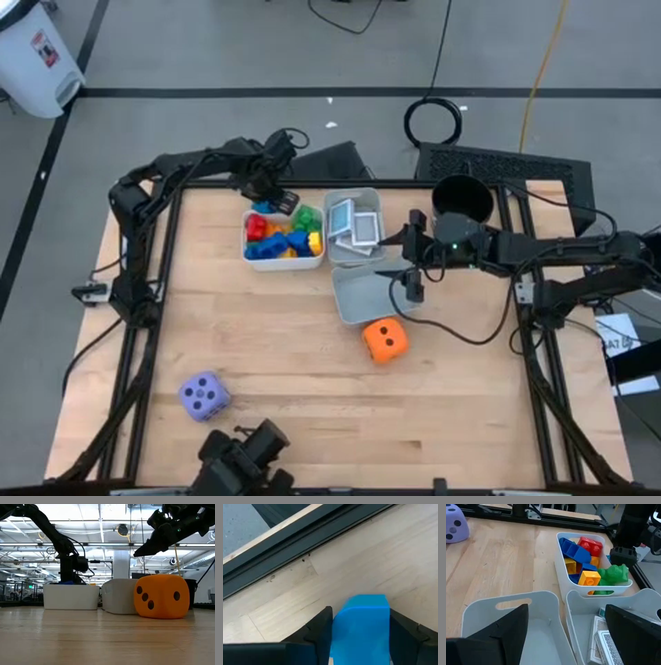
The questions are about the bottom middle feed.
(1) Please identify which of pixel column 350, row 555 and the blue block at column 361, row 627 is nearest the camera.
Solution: the blue block at column 361, row 627
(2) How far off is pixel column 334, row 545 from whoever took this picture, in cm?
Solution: around 11.0 centimeters
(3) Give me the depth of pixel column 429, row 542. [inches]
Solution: around 4.0 inches
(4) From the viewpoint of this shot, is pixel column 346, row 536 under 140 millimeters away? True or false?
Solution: true
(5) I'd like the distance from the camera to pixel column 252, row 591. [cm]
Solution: around 13.2 centimeters
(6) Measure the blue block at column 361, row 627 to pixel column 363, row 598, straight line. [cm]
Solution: around 2.2 centimeters
